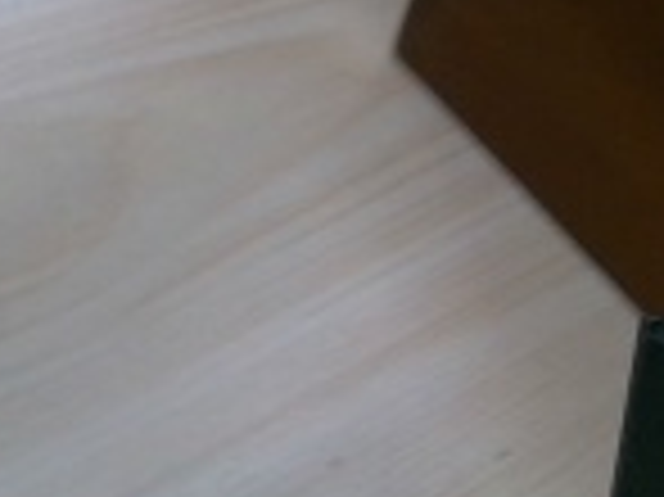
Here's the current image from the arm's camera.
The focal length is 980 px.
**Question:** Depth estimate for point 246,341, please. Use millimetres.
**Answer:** 156 mm

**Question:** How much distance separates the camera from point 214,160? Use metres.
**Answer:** 0.177 m

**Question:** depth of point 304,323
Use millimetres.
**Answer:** 161 mm

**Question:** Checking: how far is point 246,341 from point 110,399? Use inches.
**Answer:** 1.0 in

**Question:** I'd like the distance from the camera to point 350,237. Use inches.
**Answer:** 6.8 in

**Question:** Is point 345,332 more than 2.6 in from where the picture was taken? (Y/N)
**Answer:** Y

